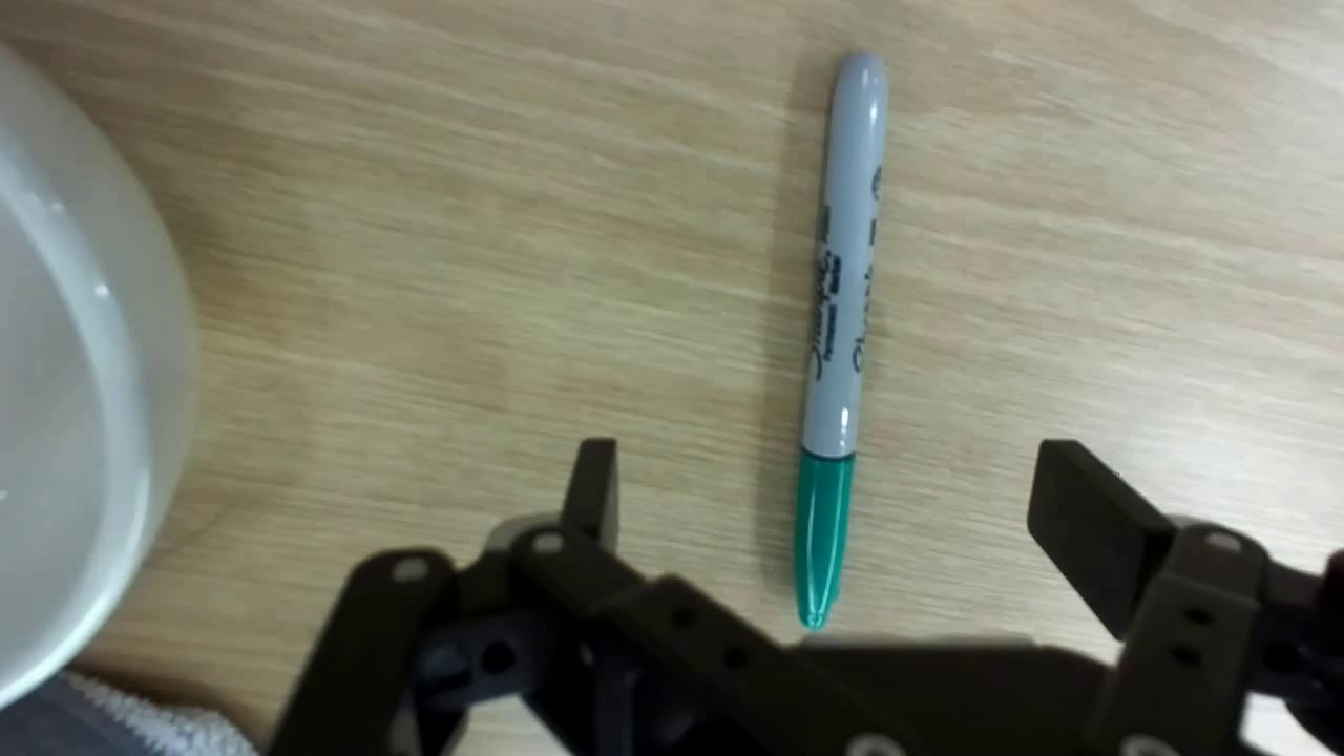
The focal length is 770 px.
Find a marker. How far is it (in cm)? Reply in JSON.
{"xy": [844, 274], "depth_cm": 15.6}
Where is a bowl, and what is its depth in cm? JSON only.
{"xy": [156, 324], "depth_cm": 10.9}
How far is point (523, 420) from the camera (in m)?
0.173
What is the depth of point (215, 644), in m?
0.189
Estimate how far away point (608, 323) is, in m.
0.166
